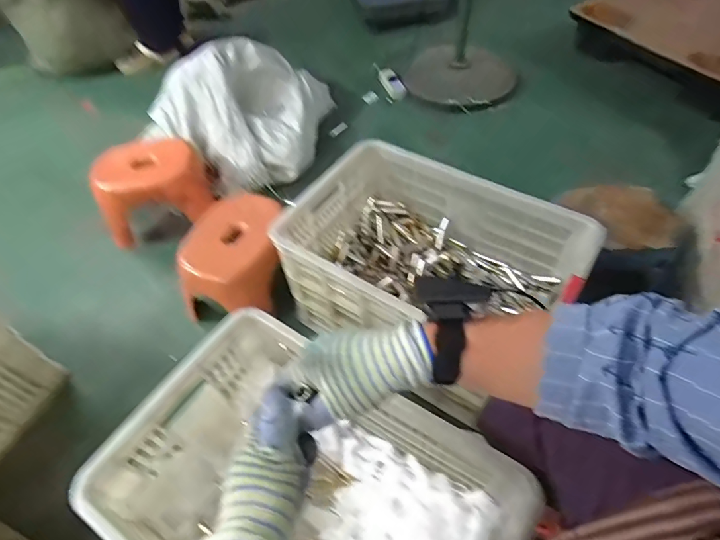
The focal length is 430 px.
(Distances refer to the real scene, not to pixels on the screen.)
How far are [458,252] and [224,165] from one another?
28.50 inches

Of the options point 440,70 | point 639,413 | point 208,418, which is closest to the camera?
point 639,413

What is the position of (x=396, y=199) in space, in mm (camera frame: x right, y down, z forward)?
(87, -170, 1030)

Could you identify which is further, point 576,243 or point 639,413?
point 576,243

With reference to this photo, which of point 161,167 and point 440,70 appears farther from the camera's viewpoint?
point 440,70

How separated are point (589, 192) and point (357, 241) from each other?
0.527m

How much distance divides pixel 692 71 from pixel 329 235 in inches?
46.94

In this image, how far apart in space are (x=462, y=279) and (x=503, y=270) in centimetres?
9.6

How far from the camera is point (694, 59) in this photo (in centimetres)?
127.7

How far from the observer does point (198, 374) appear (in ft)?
2.284

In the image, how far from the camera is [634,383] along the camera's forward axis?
1.115ft

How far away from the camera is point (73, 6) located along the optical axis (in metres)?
1.573

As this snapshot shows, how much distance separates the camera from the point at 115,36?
169.0 cm

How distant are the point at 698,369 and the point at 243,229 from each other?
86.9 cm

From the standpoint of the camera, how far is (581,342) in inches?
14.19

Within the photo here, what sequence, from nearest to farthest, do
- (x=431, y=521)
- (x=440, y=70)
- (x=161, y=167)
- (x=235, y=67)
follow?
(x=431, y=521) → (x=161, y=167) → (x=235, y=67) → (x=440, y=70)

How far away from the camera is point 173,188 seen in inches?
43.69

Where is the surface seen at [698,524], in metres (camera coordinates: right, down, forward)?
(0.294, 0.221, 0.372)

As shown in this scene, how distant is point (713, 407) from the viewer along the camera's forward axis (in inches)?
11.17

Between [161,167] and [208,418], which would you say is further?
[161,167]

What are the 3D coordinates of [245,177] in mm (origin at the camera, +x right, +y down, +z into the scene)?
(-327, -265, 1222)

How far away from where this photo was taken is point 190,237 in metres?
0.947

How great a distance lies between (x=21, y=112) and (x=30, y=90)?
101 millimetres
